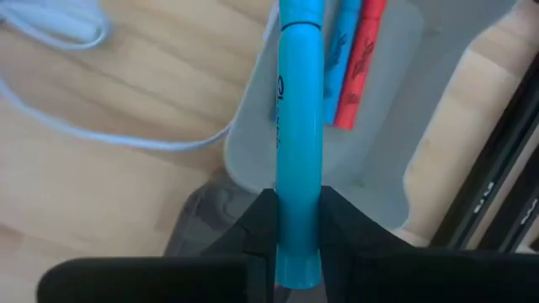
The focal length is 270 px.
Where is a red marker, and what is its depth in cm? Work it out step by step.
Position in the image: (347, 122)
Edges: (349, 60), (369, 65)
Apparent size = sqrt((369 - 349)**2 + (65 - 60)**2) = 21 px
Real size ~ 1.7 cm
Depth = focal length * real size / apparent size = 270 * 1.7 / 21 = 21.9 cm
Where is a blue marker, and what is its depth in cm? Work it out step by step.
Position in the image: (300, 82)
Edges: (277, 143), (322, 144)
Apparent size = sqrt((322 - 277)**2 + (144 - 143)**2) = 45 px
Real size ~ 1.6 cm
Depth = focal length * real size / apparent size = 270 * 1.6 / 45 = 9.6 cm
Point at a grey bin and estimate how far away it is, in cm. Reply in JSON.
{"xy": [429, 29], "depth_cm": 23.3}
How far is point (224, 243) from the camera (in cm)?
6.3
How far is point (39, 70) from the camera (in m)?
0.222
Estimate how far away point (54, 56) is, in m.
0.222
